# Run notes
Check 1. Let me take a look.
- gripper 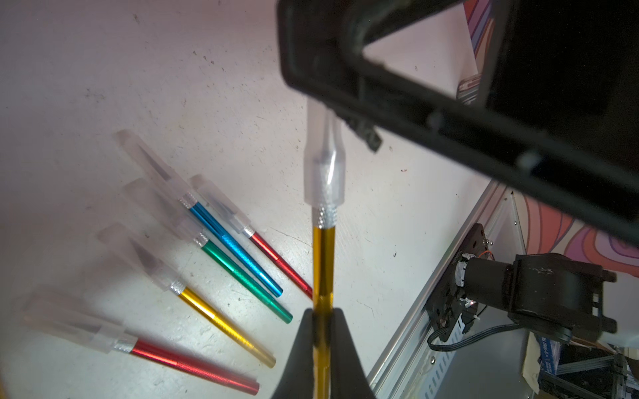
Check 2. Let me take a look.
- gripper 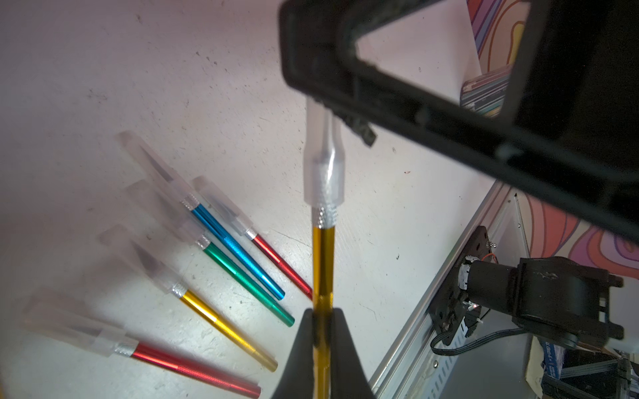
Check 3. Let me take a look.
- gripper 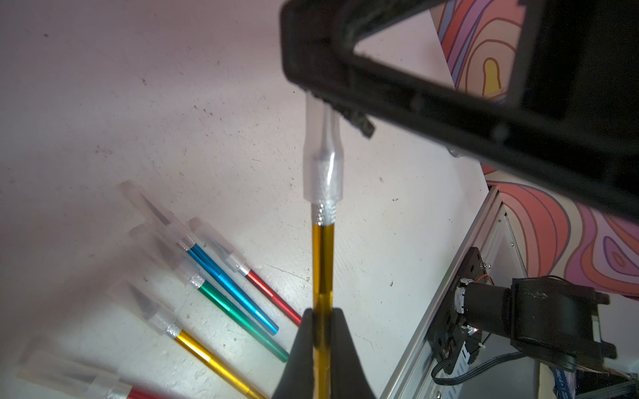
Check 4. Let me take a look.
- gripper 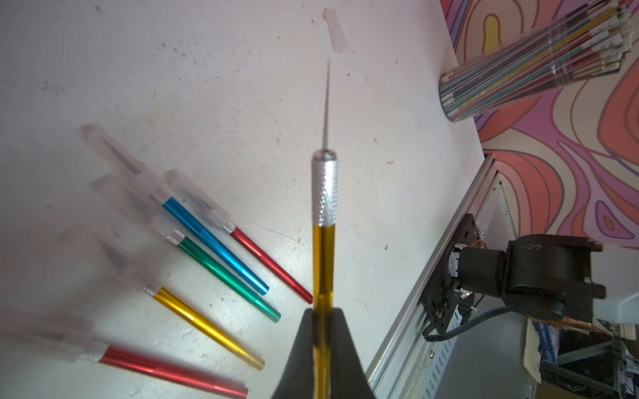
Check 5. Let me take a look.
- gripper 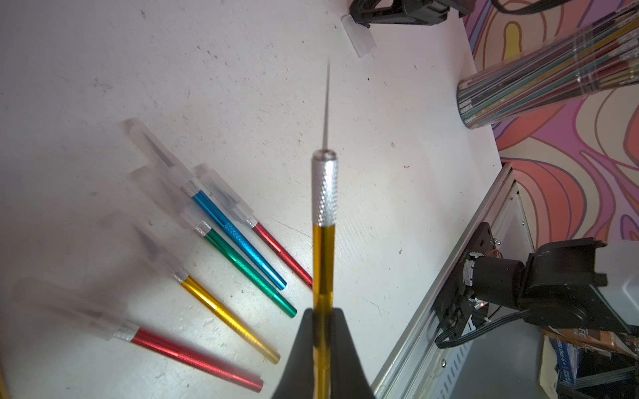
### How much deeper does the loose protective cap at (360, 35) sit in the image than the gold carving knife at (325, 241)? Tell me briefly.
Around 0.171 metres, I think.

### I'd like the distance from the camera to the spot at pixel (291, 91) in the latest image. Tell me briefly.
Roughly 0.196 metres.

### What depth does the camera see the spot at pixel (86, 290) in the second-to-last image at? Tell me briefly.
Estimated at 0.119 metres.

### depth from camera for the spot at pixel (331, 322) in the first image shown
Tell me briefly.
Somewhere near 0.084 metres.

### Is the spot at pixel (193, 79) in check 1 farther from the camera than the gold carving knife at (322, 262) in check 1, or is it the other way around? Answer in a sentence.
That would be the spot at pixel (193, 79) in check 1.

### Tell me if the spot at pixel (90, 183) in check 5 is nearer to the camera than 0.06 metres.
nope

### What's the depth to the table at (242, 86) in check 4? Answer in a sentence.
The depth is 0.176 metres.

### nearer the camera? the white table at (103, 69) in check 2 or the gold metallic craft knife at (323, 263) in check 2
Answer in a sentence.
That would be the gold metallic craft knife.

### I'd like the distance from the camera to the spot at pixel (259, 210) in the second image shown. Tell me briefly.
0.174 metres, roughly.

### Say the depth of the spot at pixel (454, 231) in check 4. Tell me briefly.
Depth: 0.368 metres.

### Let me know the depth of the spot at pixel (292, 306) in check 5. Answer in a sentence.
It's about 0.185 metres away.

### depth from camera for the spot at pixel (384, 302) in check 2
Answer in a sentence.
That's 0.256 metres.

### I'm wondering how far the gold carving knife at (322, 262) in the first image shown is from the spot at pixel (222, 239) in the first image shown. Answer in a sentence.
I get 0.105 metres.

